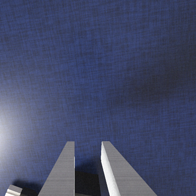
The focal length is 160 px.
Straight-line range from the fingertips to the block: 6 cm.
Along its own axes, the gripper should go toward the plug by 7 cm left and 7 cm down.
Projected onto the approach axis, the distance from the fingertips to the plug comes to 4 cm.
